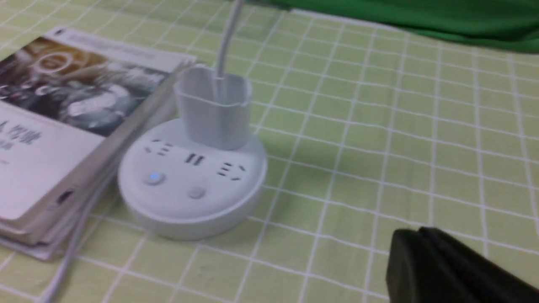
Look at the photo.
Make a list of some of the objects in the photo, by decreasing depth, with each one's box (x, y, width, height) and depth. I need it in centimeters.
1. book: [0, 27, 197, 218]; 38.8 cm
2. white plug: [175, 66, 77, 84]; 33.7 cm
3. white round power strip: [118, 119, 149, 121]; 33.0 cm

